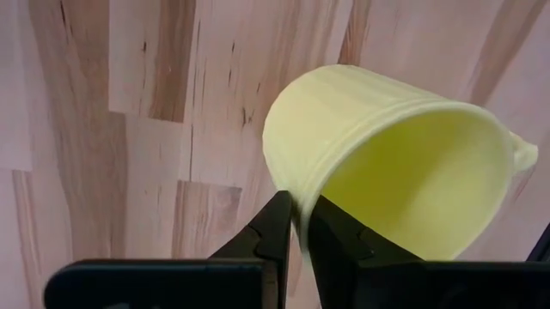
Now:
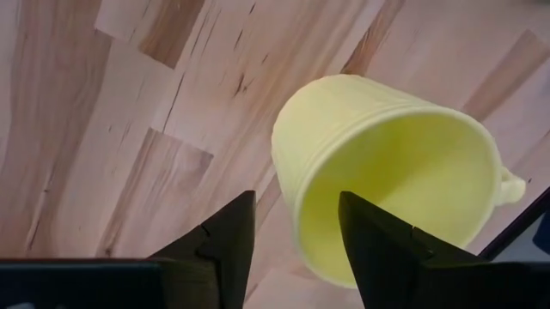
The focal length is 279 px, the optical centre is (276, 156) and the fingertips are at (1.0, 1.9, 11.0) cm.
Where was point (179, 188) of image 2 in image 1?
[220, 226]
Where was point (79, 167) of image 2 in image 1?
[131, 233]
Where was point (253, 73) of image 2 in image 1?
[252, 103]
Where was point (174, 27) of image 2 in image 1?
[172, 87]
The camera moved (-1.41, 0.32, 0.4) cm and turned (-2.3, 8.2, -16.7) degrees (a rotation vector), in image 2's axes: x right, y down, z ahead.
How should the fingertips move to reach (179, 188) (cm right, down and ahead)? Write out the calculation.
In image 1: (220, 226)
Lens distortion: small
Corrected for the turn = (220, 226) rotated by (2.3, -8.2, 16.7) degrees = (161, 192)
Disparity in x = 161 - 179 = -18 px
Pixels from centre = 161 - 276 = -115 px
Depth = (focal length × move right - pixels from centre × move ahead) / disparity = (279 × (-1.41) - (-115) × 0.4) / (-18) = (-393.39 - (-46)) / (-18) = -347.39 / (-18) = 19.3 cm
Right of the camera = (x - centre x) × depth / focal length = (179 - 276) × 19.3 / 279 = -6.7 cm
Down from the camera = (y - centre y) × depth / focal length = (188 - 156) × 19.3 / 279 = 2.2 cm
From the fingertips = (right, down, depth) - fingertips = (-6.7, 2.2, 19.3) - (1.0, 1.9, 11.0) = (-7.7, 0.3, 8.3) cm
Between the fingers? no
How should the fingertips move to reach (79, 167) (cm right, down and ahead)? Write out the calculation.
In image 1: (131, 233)
Lens distortion: small, but the point shifts too little to triangulate reliably
Estimated depth ≈ 17.7 cm
Right of the camera ≈ -12.7 cm
Down from the camera ≈ 0.7 cm
From the fingertips = (right, down, depth) - fingertips = (-12.7, 0.7, 17.7) - (1.0, 1.9, 11.0) = (-13.7, -1.2, 6.7) cm
Between the fingers? no
